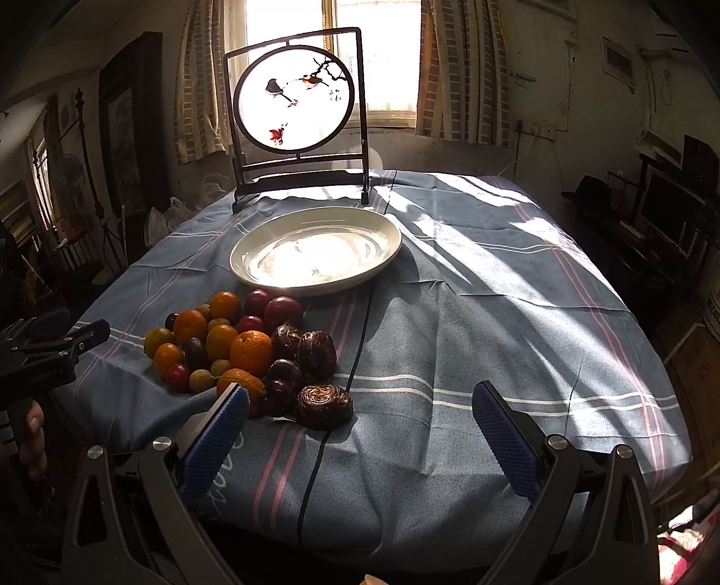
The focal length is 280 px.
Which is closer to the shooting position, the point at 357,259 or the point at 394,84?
the point at 357,259

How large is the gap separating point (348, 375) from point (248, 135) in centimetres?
65.6

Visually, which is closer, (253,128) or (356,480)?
(356,480)

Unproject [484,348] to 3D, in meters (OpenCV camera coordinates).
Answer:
(0.125, 0.042, 0.261)

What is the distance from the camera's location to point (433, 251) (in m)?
0.420

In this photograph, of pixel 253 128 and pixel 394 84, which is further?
pixel 394 84

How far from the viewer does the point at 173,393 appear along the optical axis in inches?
8.50

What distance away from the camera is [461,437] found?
0.601 ft

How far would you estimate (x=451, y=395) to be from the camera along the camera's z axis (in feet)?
0.730

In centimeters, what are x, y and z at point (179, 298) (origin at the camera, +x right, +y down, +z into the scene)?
(-28.2, -1.3, 36.2)

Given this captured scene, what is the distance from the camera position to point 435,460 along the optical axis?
16.8 cm

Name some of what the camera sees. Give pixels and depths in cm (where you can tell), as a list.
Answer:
- framed round bird screen (295, 106): 53.9 cm
- empty white plate (315, 252): 42.0 cm
- thin black cable (356, 360)
- orange (240, 380)

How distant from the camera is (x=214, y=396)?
20.8 centimetres

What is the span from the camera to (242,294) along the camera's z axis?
0.357 meters

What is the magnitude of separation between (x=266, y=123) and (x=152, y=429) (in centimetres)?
68.9

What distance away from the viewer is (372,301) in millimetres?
328

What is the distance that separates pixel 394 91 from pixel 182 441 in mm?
1476

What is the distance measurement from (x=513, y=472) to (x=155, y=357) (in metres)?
0.321
